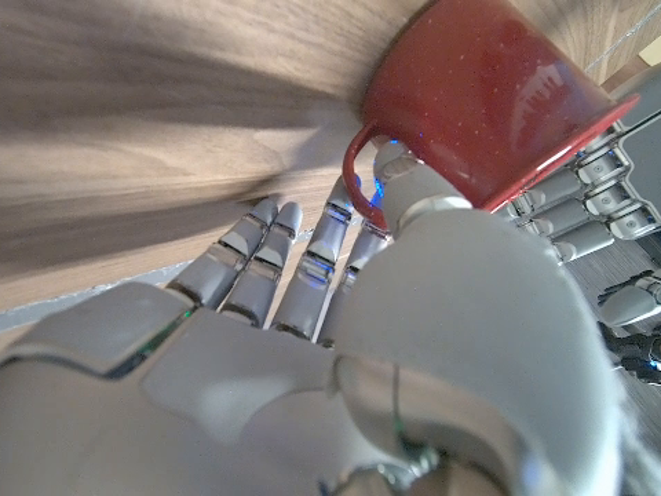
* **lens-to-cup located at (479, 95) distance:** 12.0 centimetres
